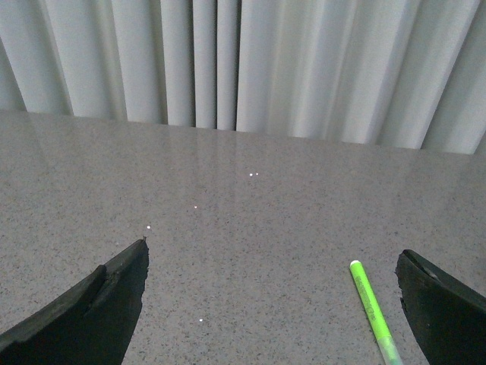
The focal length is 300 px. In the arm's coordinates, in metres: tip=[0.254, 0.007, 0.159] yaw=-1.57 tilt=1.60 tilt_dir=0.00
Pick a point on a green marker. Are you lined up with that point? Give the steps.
Green marker: pixel (370, 303)
Where the gripper would land if it went straight down: below the image
Error right in the image ≈ 0.134 m
Error up in the image ≈ 0.145 m
Image right, in the arm's axes = (cos(yaw), sin(yaw)) = (cos(-1.57), sin(-1.57)) = (0.001, -1.000)
Image up, in the arm's axes = (-sin(yaw), cos(yaw)) = (1.000, 0.001)
Move = error right * image right + error up * image up = 0.134 * (0.001, -1.000) + 0.145 * (1.000, 0.001) = (0.145, -0.134) m
Goal = tip + move = (0.254, 0.007) + (0.145, -0.134) = (0.399, -0.127) m
Length of the move = sqrt(0.145^2 + (-0.134)^2) = 0.197 m
Lined up (within 0.02 m)? 0.197 >= 0.02, so no
